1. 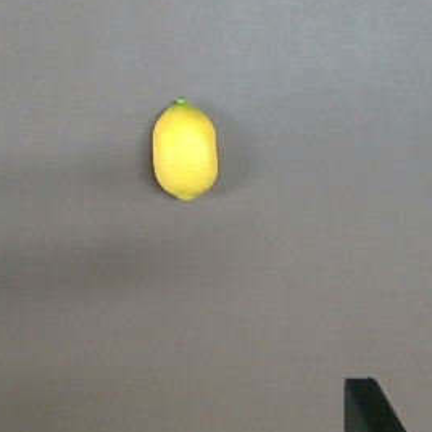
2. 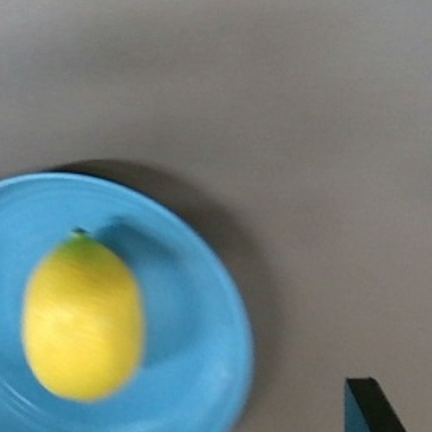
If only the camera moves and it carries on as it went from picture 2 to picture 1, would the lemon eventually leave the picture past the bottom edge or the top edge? the top edge
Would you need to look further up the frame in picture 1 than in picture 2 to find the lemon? yes
